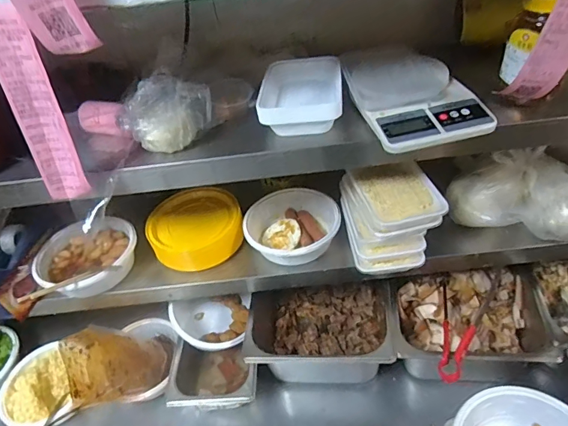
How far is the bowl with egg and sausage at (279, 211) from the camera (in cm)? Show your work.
Opposite edges: (242, 226), (340, 226)
Actual span ≈ 18.0 cm
Span in pixels = 340 - 242 = 98 px
Focal length ≈ 420 px
Depth = focal length · actual span / span in pixels = 420 · 18.0 / 98 = 77.1 cm
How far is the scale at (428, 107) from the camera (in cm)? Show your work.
Opposite edges: (340, 57), (497, 125)
Actual span ≈ 24.5 cm
Span in pixels = √((497 - 340)² + (125 - 57)²) = 171 px
Depth = focal length · actual span / span in pixels = 420 · 24.5 / 171 = 60.2 cm
